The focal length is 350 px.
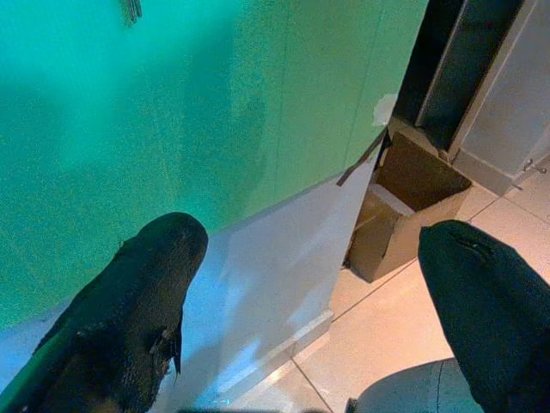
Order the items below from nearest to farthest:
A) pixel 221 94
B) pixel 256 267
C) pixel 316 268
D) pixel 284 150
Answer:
1. pixel 221 94
2. pixel 284 150
3. pixel 256 267
4. pixel 316 268

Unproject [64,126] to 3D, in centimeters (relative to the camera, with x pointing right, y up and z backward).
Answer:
(-12.7, 4.8, -20.6)

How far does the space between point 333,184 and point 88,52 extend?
0.350m

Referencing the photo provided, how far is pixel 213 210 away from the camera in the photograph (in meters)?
0.337

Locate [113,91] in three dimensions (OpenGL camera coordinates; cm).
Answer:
(-10.1, 7.0, -21.3)

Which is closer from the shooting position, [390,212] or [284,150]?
[284,150]

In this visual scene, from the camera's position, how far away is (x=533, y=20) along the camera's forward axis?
1.044 meters

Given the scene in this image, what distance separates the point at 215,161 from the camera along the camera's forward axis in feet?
0.984

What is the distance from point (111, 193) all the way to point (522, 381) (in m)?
0.253

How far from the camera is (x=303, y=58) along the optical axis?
0.975 ft

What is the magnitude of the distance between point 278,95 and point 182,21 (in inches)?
4.26

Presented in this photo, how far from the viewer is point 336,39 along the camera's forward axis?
0.310 meters

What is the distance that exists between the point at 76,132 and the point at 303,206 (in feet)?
0.999

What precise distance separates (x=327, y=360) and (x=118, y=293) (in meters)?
0.879

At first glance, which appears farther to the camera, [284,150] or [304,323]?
[304,323]

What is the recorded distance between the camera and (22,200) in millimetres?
216

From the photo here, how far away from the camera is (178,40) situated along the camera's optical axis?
22.0 cm

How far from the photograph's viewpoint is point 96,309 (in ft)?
0.202

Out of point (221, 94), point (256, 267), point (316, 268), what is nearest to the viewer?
point (221, 94)

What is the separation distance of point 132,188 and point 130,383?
8.57 inches

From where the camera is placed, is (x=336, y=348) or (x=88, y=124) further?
(x=336, y=348)

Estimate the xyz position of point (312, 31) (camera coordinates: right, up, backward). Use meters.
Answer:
(0.028, 0.144, -0.287)

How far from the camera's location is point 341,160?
1.462 feet
